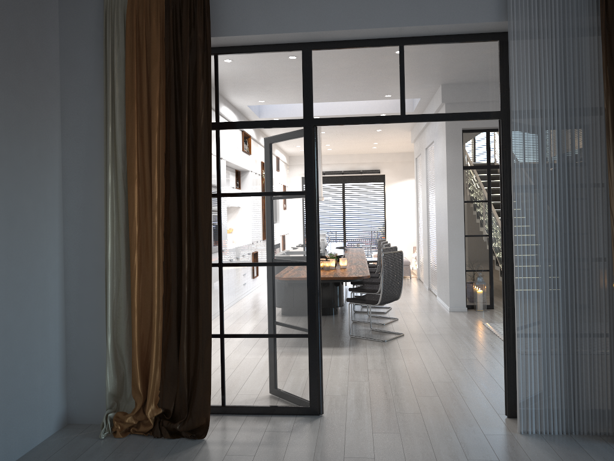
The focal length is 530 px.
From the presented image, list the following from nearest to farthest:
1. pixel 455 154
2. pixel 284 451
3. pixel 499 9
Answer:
pixel 284 451 → pixel 499 9 → pixel 455 154

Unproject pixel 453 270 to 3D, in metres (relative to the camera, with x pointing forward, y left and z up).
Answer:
(7.85, -2.16, -0.79)

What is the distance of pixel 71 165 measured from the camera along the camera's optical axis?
3799 mm

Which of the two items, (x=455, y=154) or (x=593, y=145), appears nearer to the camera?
(x=593, y=145)

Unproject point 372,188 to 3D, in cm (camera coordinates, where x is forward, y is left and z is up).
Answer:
(1648, -202, 86)

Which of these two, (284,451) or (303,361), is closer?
(284,451)

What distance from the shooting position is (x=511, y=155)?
11.5ft

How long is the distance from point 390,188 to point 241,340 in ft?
42.0

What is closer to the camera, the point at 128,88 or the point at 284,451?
the point at 284,451

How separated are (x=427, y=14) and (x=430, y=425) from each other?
9.11 ft

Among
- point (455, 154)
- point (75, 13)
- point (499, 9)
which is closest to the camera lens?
point (499, 9)

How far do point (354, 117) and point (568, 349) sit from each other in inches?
83.0

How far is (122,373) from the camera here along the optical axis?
370 cm

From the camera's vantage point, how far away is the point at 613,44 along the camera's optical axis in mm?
3326

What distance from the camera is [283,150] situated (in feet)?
12.7

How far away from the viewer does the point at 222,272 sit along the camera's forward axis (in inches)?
154

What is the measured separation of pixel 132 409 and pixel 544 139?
332 centimetres

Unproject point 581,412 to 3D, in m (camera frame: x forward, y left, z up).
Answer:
(3.42, -1.77, -1.26)

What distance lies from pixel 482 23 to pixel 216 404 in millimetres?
3275

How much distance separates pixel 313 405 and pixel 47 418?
1.81 m

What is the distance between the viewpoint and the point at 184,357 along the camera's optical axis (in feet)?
11.6

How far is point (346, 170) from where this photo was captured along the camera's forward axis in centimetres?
1621

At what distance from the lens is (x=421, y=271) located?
11.5 metres
